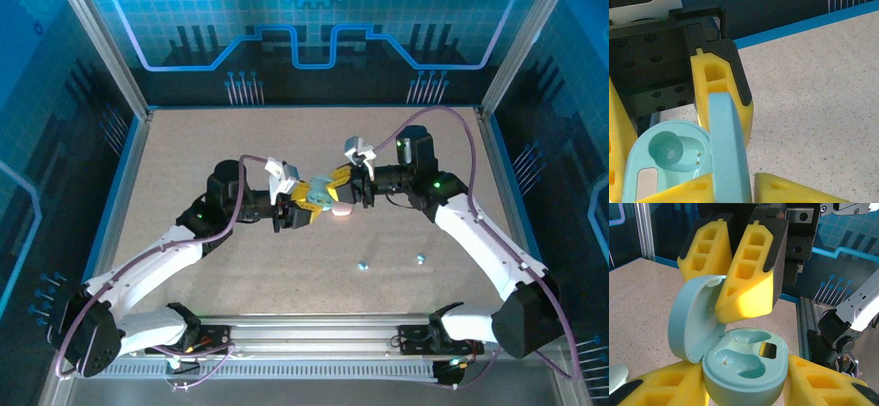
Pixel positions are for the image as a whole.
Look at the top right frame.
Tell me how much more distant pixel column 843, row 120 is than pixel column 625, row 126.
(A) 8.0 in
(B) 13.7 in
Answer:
B
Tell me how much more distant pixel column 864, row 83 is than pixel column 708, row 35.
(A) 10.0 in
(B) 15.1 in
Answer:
B
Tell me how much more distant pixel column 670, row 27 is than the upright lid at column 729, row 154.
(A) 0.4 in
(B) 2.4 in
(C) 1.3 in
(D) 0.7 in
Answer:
B
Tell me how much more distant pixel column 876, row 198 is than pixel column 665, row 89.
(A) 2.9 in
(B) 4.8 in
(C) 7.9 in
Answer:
C
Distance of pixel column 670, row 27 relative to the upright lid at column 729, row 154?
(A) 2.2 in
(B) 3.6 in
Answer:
B
